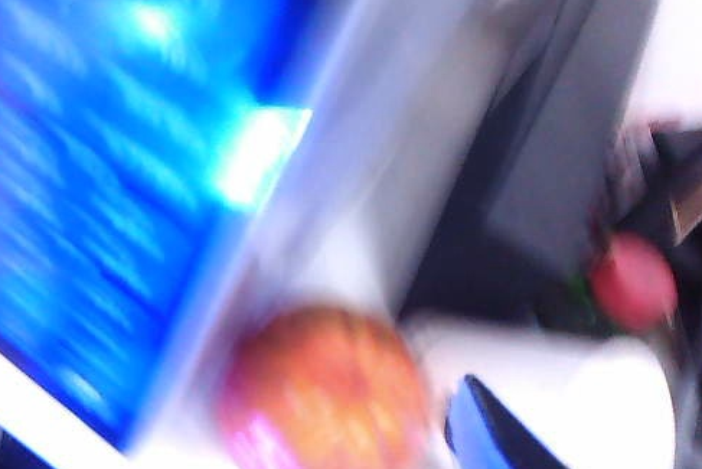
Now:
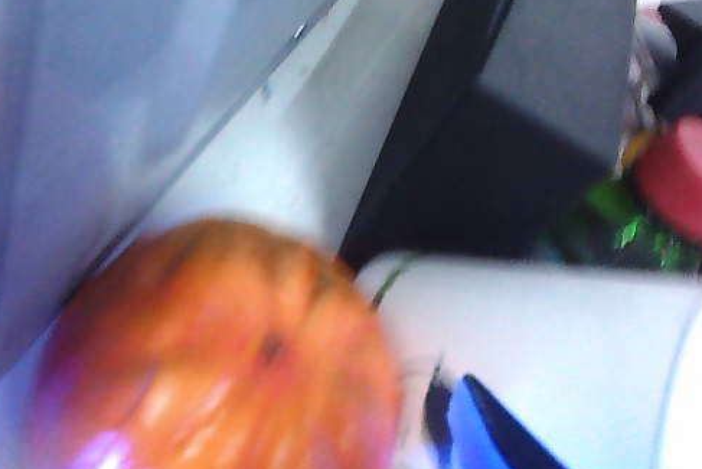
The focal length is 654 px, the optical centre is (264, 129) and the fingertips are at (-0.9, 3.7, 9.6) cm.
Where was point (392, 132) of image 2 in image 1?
[438, 230]
